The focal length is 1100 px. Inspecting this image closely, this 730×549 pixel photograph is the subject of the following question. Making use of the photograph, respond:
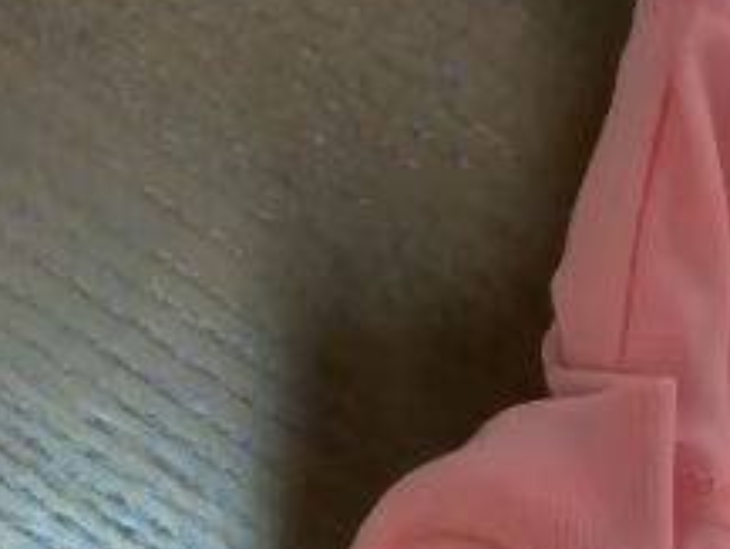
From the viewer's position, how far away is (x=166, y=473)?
0.459ft

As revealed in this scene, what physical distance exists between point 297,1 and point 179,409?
0.05 m

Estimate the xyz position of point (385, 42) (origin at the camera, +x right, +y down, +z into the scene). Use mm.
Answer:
(3, -30, 142)

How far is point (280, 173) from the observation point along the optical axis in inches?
5.57

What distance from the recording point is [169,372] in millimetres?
141

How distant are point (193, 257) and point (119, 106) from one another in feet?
0.07

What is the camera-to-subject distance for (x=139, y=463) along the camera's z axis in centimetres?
14.0

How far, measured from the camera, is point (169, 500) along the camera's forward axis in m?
0.14

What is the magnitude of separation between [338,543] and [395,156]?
4.9cm

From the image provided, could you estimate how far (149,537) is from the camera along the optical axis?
0.458 ft

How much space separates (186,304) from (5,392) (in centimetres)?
2.3

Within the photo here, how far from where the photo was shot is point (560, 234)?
0.462 feet

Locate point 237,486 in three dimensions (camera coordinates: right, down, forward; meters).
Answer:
(-0.015, 0.026, 0.140)

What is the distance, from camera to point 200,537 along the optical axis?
139 millimetres

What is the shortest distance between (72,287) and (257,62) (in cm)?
3.5

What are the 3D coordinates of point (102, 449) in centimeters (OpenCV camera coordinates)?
(-3.1, 2.1, 14.0)

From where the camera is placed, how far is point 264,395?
0.14 metres

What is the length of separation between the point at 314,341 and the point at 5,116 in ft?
0.15
